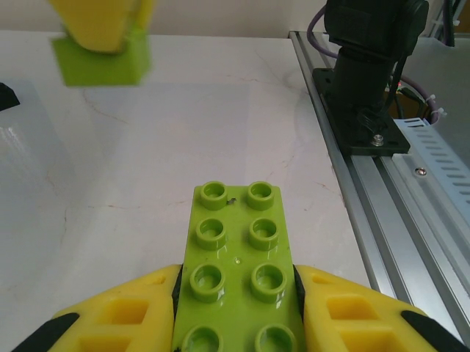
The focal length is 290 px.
To end up at the metal rail at (411, 213), should the long lime green lego brick at (235, 257) be nudged left or right?
right
What is the depth of the metal rail at (411, 213) relative to the long lime green lego brick at (235, 257), as seen from the camera: closer or farther?
farther
